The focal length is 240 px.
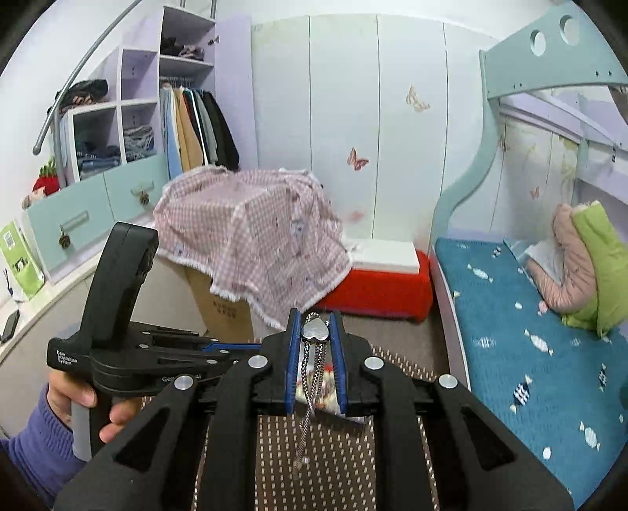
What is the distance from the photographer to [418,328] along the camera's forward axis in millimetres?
1303

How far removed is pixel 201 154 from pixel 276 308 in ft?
2.750

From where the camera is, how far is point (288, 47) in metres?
1.039

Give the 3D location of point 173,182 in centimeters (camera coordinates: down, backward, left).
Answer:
(-33.4, -94.2, 64.2)

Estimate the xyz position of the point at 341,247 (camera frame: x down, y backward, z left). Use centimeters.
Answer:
(-4.6, -129.6, -15.1)

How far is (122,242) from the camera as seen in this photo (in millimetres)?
110

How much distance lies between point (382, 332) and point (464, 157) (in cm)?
112.9

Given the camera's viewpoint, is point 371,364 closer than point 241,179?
Yes

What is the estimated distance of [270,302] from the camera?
909 mm

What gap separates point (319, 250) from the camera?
1.251 metres

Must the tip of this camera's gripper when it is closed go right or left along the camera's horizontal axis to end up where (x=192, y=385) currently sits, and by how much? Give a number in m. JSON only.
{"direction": "left", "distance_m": 0.039}

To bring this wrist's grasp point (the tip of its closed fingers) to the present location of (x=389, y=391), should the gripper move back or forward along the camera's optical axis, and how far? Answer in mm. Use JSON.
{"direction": "back", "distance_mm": 67}

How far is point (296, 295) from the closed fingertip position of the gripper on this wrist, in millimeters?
1077

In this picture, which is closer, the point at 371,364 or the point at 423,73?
the point at 371,364

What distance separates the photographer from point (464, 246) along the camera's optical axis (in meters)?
1.266

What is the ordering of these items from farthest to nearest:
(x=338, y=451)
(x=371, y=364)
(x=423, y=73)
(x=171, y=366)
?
(x=423, y=73)
(x=338, y=451)
(x=171, y=366)
(x=371, y=364)

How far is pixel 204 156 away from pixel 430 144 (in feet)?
4.029

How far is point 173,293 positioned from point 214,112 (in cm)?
99.3

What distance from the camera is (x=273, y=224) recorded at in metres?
0.977

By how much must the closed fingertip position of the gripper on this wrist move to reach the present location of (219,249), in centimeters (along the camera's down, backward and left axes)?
(-5.9, -75.8, 36.4)

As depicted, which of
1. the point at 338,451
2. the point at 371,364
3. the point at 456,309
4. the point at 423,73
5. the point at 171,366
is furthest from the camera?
the point at 423,73

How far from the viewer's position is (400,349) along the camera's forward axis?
119.1 cm

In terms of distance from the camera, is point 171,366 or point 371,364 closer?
point 371,364

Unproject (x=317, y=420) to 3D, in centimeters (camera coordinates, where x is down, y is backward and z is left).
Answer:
(22.2, -27.4, -0.6)

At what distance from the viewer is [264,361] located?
7.7 cm

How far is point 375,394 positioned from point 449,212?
4.870 feet

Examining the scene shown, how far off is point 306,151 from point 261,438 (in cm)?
139.8
